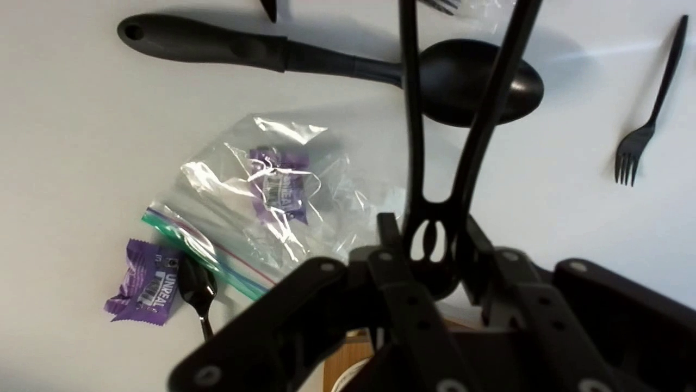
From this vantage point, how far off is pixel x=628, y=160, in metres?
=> 0.361 metres
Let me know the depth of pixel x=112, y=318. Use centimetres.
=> 33.6 centimetres
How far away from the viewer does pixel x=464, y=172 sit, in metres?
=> 0.150 metres
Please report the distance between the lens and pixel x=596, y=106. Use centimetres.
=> 34.5 centimetres
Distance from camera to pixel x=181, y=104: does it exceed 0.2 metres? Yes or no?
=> Yes
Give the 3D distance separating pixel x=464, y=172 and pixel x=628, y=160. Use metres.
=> 0.297 metres
